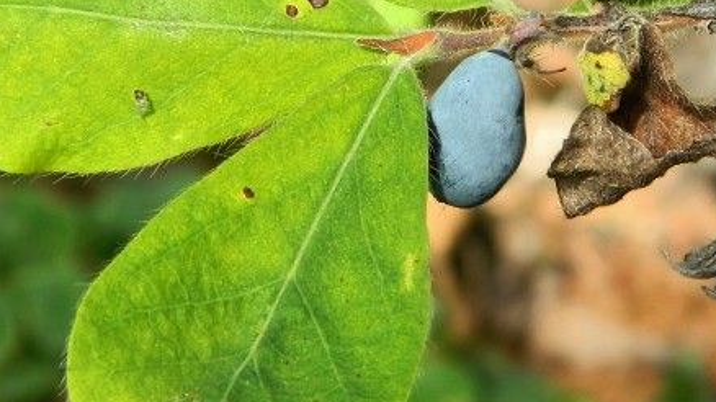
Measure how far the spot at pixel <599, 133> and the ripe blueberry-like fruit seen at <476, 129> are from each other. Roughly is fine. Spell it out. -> one centimetre
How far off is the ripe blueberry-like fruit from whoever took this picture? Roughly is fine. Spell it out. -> fourteen centimetres
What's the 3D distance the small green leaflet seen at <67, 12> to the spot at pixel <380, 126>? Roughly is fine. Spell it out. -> two centimetres
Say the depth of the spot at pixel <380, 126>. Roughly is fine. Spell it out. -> fourteen centimetres
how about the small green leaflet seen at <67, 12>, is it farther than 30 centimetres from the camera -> no
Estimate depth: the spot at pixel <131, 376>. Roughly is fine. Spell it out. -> thirteen centimetres
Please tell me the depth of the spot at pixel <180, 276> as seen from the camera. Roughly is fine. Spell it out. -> thirteen centimetres
